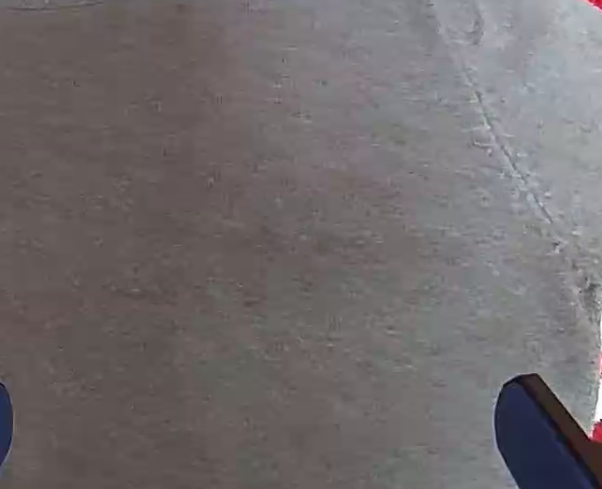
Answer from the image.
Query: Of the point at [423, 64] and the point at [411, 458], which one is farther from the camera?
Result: The point at [423, 64].
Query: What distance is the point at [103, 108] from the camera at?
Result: 20.6 centimetres.
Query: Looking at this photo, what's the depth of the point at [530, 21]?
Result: 23.2 centimetres.
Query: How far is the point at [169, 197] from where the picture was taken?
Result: 20.0 centimetres.
